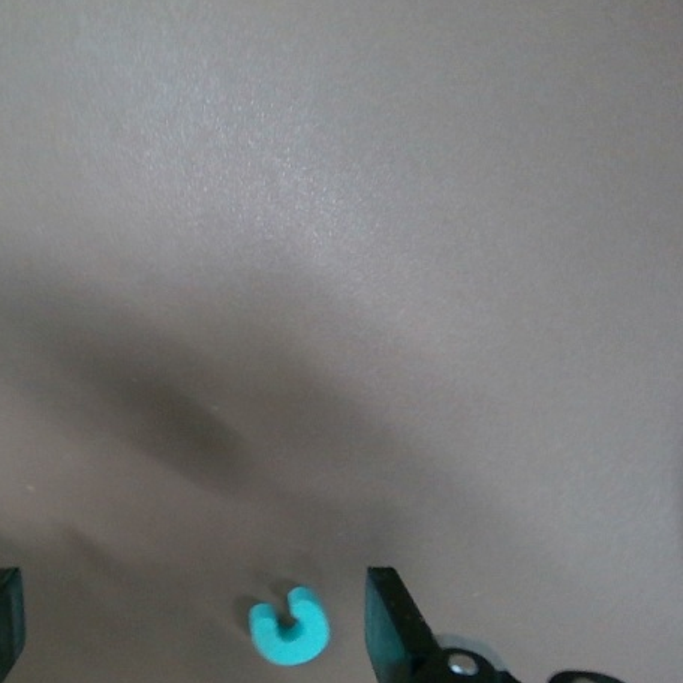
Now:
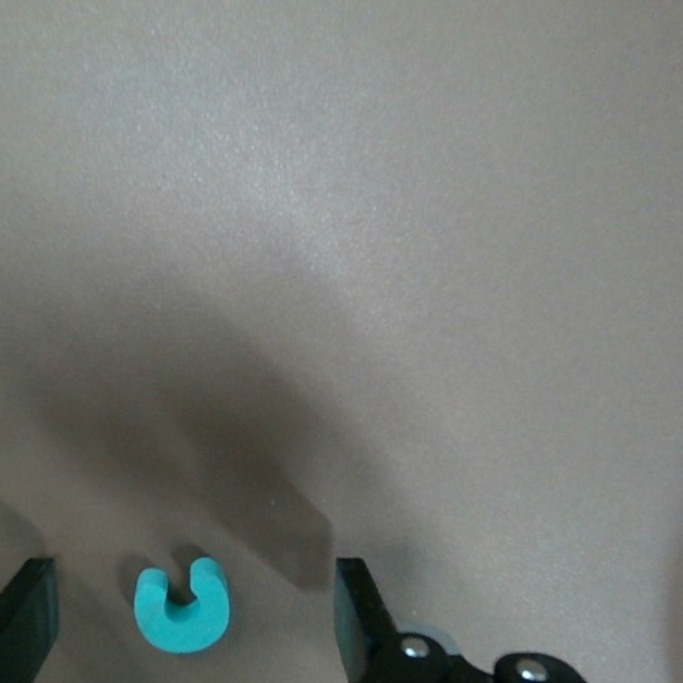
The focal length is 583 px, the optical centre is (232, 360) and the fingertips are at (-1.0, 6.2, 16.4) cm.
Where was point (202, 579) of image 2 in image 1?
[299, 605]
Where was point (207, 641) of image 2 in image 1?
[315, 651]
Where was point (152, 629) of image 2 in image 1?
[269, 650]
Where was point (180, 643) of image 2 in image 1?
[294, 656]
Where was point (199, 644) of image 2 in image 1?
[310, 655]
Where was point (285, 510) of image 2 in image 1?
[353, 534]
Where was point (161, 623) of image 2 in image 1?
[275, 644]
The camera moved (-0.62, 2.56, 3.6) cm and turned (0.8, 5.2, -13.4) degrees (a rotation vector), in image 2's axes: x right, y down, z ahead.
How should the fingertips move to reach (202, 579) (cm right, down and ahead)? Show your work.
In image 1: (299, 605)
Lens distortion: small
Without the rotation = (299, 605) rotated by (-0.8, -5.2, 13.4) degrees = (187, 617)
Disparity in y = 617 - 579 = 38 px
Pixels from centre = 617 - 360 = 257 px
Depth = (focal length × move down - pixels from centre × move ahead) / disparity = (583 × 2.56 - 257 × 3.6) / 38 = (1492.48 - 925.2) / 38 = 567.28 / 38 = 14.9 cm
Right of the camera = (x - centre x) × depth / focal length = (202 - 232) × 14.9 / 583 = -0.8 cm
Down from the camera = (y - centre y) × depth / focal length = (579 - 360) × 14.9 / 583 = 5.6 cm
From the fingertips = (right, down, depth) - fingertips = (-0.8, 5.6, 14.9) - (-1.0, 6.2, 16.4) = (0.2, -0.6, -1.5) cm
Between the fingers? yes
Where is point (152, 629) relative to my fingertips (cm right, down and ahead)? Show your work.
In image 1: (269, 650)
Lens distortion: small
Without the rotation = (269, 650) rotated by (-0.8, -5.2, 13.4) degrees = (147, 656)
Disparity in y = 656 - 629 = 27 px
Pixels from centre = 656 - 360 = 296 px
Depth = (focal length × move down - pixels from centre × move ahead) / disparity = (583 × 2.56 - 296 × 3.6) / 27 = (1492.48 - 1065.6) / 27 = 426.88 / 27 = 15.8 cm
Right of the camera = (x - centre x) × depth / focal length = (152 - 232) × 15.8 / 583 = -2.2 cm
Down from the camera = (y - centre y) × depth / focal length = (629 - 360) × 15.8 / 583 = 7.3 cm
From the fingertips = (right, down, depth) - fingertips = (-2.2, 7.3, 15.8) - (-1.0, 6.2, 16.4) = (-1.2, 1.1, -0.6) cm
Between the fingers? yes
